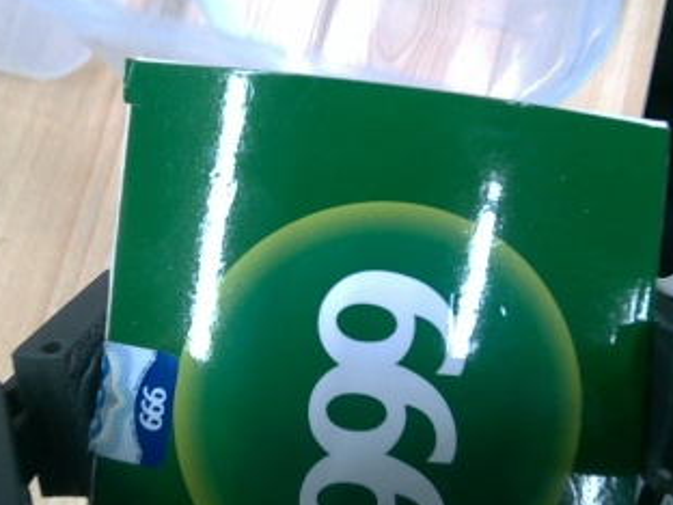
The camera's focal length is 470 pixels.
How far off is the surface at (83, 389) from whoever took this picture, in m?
Approximately 0.065m.
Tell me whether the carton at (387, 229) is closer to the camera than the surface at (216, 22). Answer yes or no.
yes
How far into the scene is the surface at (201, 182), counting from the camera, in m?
That's 0.066m.
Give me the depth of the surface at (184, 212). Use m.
That's 0.066m.
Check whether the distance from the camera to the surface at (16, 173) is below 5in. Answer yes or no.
no
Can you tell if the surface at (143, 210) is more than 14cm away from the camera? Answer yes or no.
no
